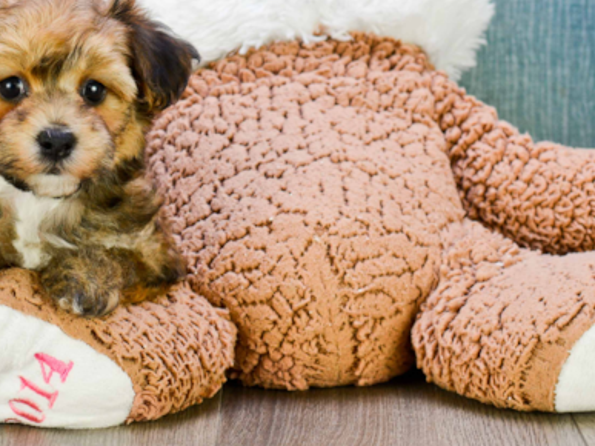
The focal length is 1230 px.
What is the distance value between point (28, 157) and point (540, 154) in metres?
0.89

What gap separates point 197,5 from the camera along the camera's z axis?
1973 millimetres

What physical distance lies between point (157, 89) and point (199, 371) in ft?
1.32

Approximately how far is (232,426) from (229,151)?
45 centimetres

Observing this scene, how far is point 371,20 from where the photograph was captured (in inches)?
79.8

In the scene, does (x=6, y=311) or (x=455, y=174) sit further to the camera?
(x=455, y=174)

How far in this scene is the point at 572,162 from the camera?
6.65 ft

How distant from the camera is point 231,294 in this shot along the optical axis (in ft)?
6.06

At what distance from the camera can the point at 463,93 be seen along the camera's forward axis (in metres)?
2.12

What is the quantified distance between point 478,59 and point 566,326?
31.2 inches

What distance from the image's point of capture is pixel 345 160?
1.94m

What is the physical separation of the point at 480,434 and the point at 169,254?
19.5 inches

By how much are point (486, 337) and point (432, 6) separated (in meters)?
0.57

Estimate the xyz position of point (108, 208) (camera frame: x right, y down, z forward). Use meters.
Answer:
(-0.27, -0.02, 1.72)

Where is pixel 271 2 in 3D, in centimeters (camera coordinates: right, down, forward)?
(-4, -36, 200)

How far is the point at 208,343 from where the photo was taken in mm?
1763

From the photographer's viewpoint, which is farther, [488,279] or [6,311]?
[488,279]

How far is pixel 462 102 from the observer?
210 cm

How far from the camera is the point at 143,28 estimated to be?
1.67 m

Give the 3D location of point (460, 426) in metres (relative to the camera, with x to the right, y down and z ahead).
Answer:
(0.22, 0.28, 1.77)
